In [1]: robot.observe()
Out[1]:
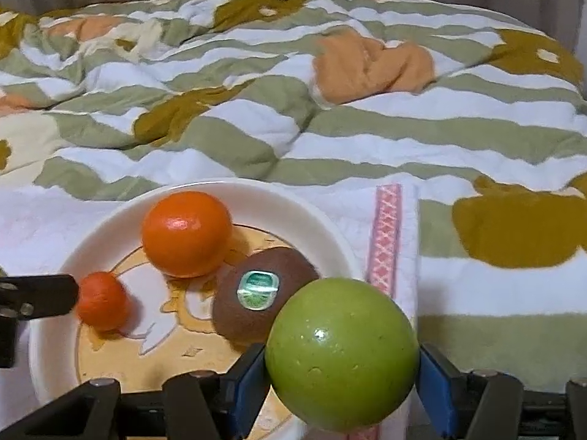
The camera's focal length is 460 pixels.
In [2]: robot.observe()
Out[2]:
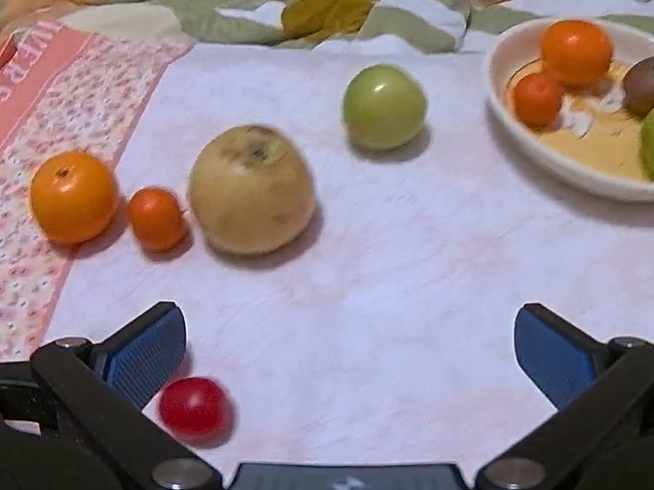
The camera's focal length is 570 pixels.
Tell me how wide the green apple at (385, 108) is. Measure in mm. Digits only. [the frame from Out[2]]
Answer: 56
